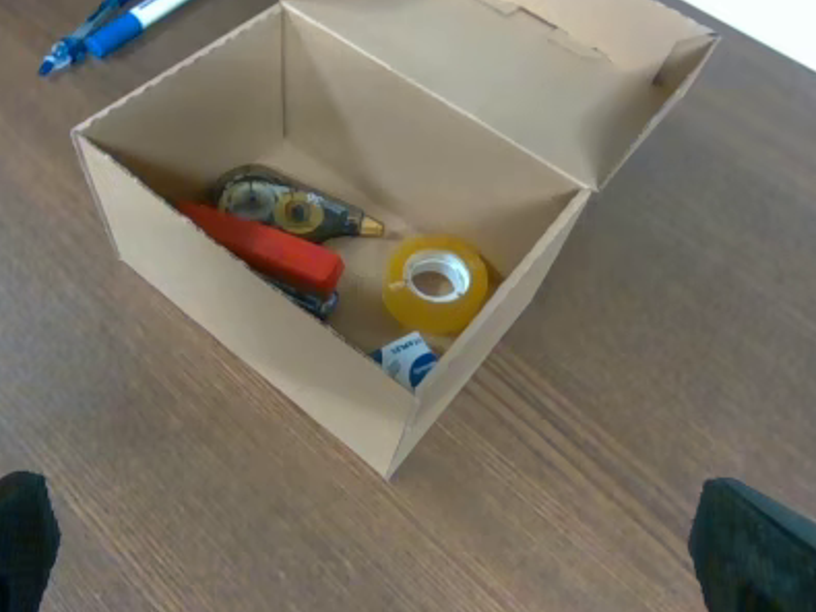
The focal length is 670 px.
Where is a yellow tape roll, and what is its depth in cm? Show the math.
Location: (434, 311)
Endpoints: (387, 285), (488, 285)
Span in pixels = 488 - 387 = 101 px
Actual span ≈ 5.5 cm
Distance from the camera = focal length * actual span / span in pixels = 670 * 5.5 / 101 = 36.5 cm
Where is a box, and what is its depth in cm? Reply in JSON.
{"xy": [457, 73], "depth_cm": 34.4}
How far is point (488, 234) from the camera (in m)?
0.361
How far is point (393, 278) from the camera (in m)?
0.369
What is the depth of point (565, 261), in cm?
40.3
